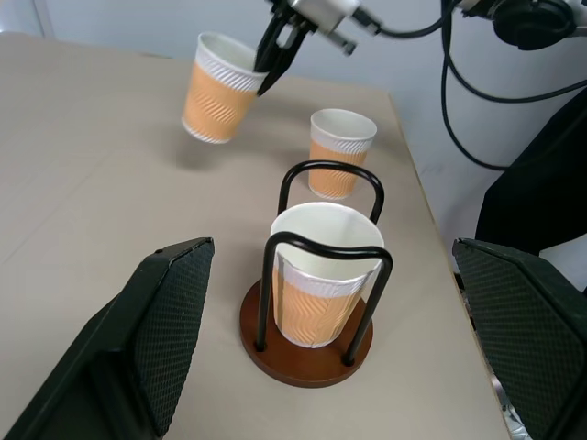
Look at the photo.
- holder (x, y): (308,347)
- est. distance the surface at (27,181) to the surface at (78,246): 12.4 centimeters
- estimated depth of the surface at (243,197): 39.3 centimeters
